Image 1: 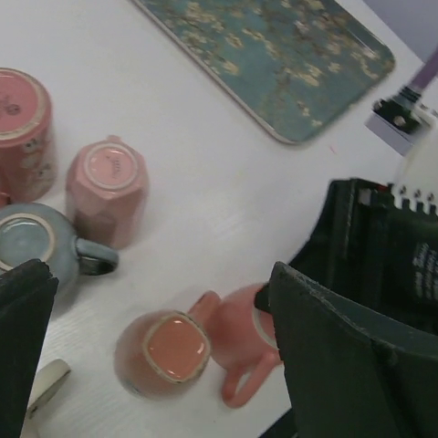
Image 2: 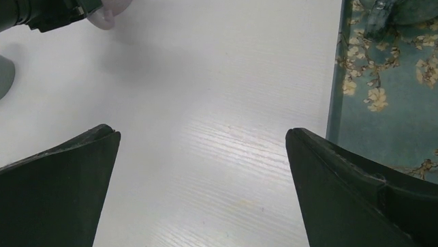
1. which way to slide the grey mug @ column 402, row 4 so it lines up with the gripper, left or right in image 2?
left
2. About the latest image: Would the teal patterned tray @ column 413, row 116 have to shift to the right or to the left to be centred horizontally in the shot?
left
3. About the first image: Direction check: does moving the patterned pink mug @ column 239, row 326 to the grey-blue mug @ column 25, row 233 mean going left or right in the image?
left
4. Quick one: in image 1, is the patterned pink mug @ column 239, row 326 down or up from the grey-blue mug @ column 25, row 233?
down
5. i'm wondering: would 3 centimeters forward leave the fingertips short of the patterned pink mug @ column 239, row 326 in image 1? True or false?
true
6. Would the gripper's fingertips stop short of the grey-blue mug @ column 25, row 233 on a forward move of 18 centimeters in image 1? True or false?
false
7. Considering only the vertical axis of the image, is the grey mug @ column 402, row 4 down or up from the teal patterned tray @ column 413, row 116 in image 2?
up
